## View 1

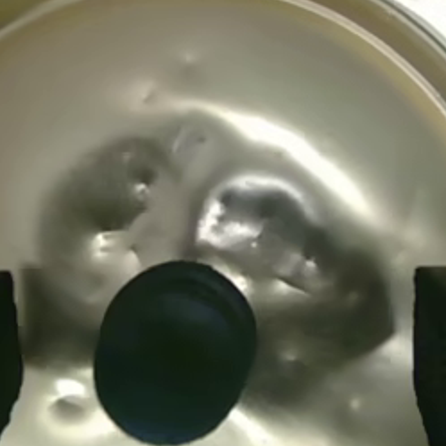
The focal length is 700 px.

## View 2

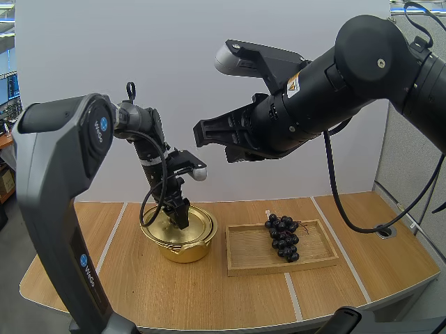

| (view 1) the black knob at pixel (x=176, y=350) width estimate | 1.1 inches. |
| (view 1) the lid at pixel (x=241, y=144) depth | 5.4 inches. |
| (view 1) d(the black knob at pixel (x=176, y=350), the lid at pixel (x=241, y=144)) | 1.6 inches. |
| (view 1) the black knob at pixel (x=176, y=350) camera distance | 4.6 inches. |
